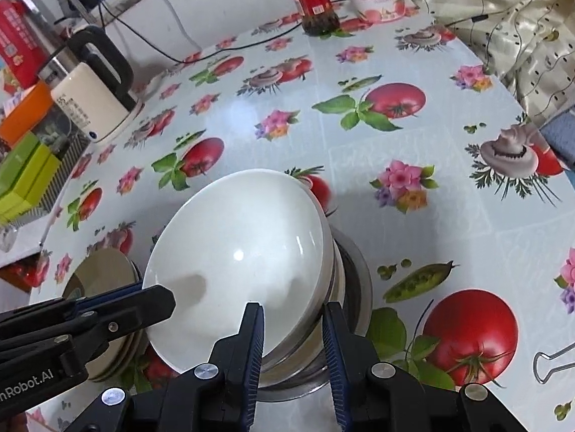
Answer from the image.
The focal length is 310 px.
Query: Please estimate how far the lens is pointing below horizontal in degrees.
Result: 50 degrees.
